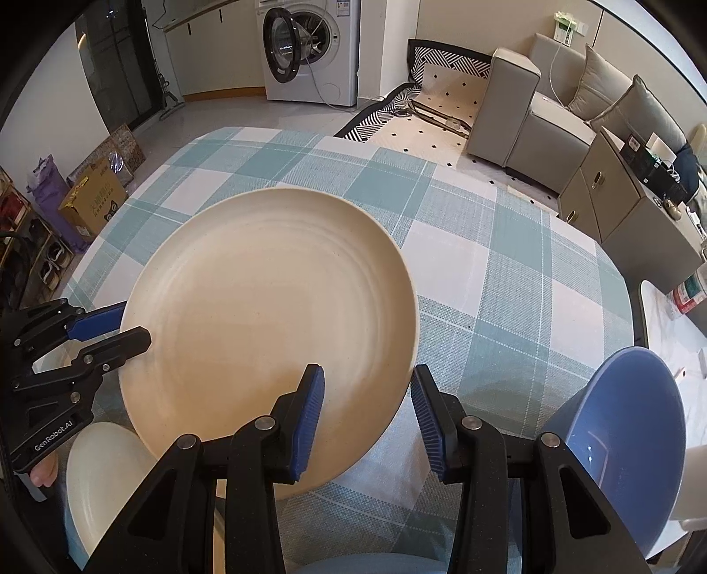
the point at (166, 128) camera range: 1.289 m
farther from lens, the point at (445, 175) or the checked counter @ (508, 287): The point at (445, 175)
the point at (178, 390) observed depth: 0.136 m
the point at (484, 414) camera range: 0.165 m
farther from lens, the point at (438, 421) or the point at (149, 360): The point at (149, 360)
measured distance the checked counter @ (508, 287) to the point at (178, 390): 0.263 m
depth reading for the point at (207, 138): 0.318 m
